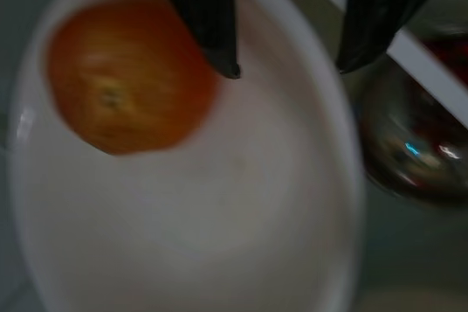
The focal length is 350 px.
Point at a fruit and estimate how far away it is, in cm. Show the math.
Position in the image: (127, 82)
Opposite edges: (82, 9), (171, 146)
Span in pixels = sqrt((171 - 82)^2 + (146 - 9)^2) = 163 px
Physical span: about 5.9 cm
Distance = focal length * physical span / span in pixels = 350 * 5.9 / 163 = 12.7 cm
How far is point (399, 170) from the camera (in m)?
0.345
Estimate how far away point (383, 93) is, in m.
0.335
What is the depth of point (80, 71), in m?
0.122
